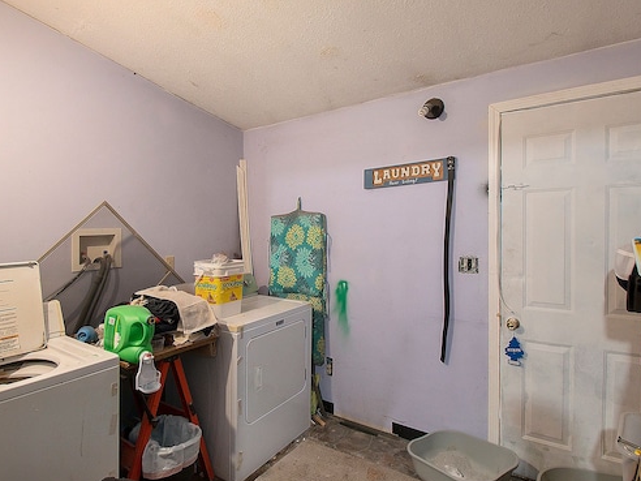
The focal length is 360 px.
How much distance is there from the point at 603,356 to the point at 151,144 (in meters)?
2.97

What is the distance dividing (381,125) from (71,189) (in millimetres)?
1979

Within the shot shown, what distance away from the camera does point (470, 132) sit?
2134 millimetres

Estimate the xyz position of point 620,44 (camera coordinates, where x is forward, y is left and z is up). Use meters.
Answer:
(1.72, -1.47, 0.96)

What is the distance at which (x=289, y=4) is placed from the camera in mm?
1674

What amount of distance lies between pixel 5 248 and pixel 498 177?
8.86 feet

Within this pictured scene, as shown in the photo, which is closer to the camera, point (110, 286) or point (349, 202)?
point (110, 286)

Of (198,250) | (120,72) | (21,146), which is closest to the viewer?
(21,146)

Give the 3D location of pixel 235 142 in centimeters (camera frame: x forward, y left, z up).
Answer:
(307, 74, 85)

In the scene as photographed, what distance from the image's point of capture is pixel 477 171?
2.13 meters

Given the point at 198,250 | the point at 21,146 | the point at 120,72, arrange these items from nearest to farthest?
1. the point at 21,146
2. the point at 120,72
3. the point at 198,250

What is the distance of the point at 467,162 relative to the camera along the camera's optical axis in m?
2.15

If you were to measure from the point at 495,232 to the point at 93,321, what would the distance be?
2.42 meters

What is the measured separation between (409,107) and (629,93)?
1.12 metres

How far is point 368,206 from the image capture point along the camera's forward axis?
2.53 meters

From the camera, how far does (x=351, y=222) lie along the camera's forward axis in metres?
2.61

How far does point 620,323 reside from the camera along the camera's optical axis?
69.5 inches

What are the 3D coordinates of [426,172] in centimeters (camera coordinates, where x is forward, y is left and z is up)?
(227, -68, 44)

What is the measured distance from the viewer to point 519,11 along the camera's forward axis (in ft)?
5.17

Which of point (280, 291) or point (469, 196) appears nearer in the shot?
point (469, 196)

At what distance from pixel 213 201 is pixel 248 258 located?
577mm

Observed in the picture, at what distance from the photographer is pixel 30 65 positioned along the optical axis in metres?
1.91

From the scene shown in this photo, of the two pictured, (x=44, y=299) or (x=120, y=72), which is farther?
(x=120, y=72)
